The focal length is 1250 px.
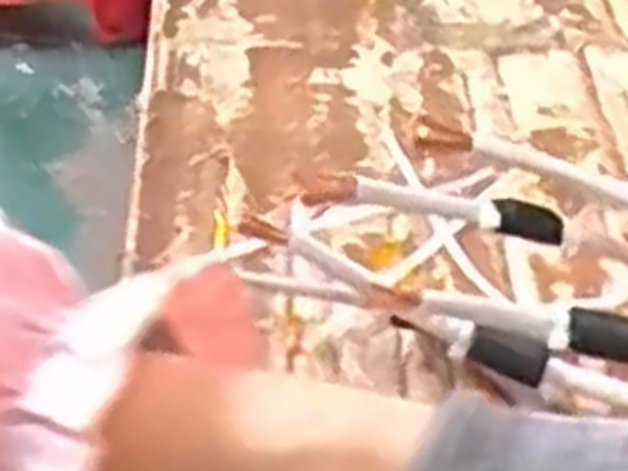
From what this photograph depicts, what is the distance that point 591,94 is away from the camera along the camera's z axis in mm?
643

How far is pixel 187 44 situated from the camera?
25.49 inches

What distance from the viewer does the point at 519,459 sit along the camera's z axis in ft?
0.850

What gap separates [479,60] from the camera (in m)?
0.655

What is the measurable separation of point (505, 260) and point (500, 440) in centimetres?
30.3

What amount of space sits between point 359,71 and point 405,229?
0.358ft

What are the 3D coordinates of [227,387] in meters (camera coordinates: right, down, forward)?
(-0.019, 0.034, 0.284)

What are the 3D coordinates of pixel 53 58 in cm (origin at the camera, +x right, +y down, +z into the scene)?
(-36.2, -24.5, 171.6)

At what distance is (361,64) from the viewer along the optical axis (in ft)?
2.106

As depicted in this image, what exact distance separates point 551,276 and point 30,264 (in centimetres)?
28.7

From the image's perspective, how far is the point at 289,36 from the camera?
652 millimetres

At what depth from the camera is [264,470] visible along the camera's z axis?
272mm

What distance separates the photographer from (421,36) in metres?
0.664

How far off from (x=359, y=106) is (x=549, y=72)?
0.109 meters

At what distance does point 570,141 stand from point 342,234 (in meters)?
0.133

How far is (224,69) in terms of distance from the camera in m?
0.638

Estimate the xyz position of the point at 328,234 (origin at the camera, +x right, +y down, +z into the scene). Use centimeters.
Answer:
(0.6, -0.1, 55.9)
